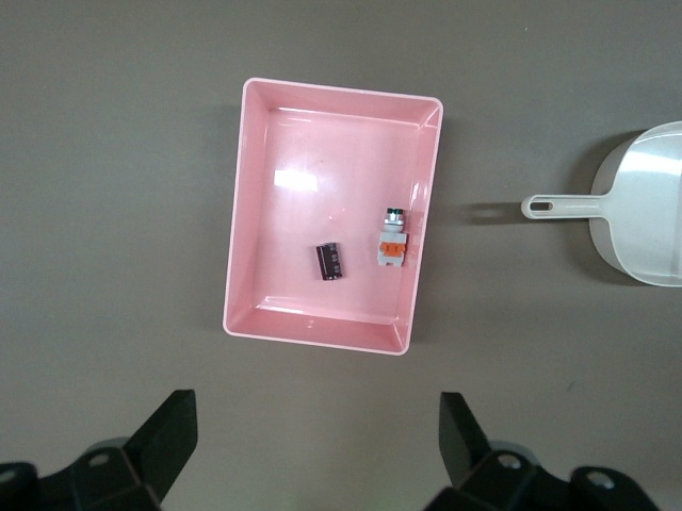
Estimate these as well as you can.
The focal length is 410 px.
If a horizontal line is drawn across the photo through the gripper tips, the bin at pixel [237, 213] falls above it.
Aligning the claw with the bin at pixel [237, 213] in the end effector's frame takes 12.4 centimetres to the left and 8.9 centimetres up.
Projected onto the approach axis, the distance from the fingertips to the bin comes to 36.1 centimetres.
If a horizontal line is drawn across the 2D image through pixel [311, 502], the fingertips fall above it.
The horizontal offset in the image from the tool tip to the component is 7.6 centimetres to the right.
